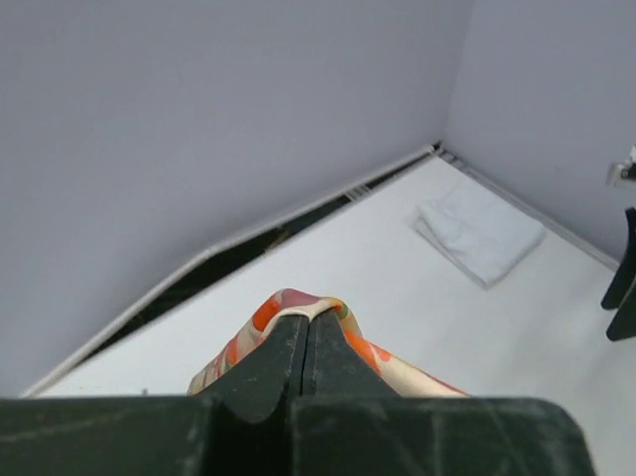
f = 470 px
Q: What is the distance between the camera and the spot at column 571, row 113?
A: Somewhere near 30.8 in.
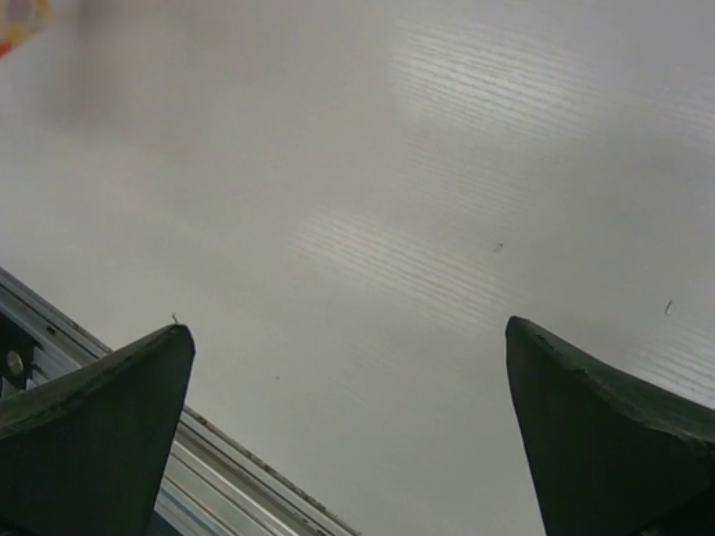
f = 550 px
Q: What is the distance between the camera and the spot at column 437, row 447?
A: Somewhere near 13.9 in.
